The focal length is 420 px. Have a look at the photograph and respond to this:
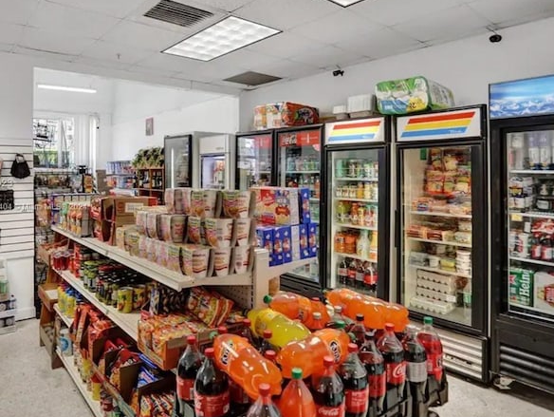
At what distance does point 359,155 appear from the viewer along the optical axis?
468cm

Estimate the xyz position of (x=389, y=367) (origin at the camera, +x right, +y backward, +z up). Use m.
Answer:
(0.47, -1.73, -0.66)

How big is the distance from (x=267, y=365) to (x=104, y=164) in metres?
10.8

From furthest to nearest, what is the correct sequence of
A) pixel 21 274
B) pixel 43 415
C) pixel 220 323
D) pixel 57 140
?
pixel 57 140 > pixel 21 274 > pixel 43 415 > pixel 220 323

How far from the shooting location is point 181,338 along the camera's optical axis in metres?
1.93

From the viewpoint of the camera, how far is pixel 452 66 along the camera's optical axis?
4134mm

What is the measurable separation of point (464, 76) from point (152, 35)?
309 cm

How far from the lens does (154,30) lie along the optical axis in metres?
4.00

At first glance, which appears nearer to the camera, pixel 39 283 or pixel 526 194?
pixel 526 194

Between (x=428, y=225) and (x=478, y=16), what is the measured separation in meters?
1.91

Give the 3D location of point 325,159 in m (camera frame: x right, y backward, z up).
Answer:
(0.53, -4.54, 0.54)

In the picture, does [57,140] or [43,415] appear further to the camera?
[57,140]

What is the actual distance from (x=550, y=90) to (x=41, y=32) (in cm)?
445

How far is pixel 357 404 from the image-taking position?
153 centimetres

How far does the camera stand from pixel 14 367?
3.78 meters

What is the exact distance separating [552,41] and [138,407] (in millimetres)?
4090

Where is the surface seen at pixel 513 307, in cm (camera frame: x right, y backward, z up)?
(187, -332, -78)

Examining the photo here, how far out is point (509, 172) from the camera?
326 centimetres

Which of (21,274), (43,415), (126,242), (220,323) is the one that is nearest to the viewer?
(220,323)

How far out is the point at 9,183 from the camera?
4850mm

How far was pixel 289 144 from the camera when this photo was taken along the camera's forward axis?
4.96m

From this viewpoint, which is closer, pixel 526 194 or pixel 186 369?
pixel 186 369

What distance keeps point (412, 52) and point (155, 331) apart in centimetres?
390
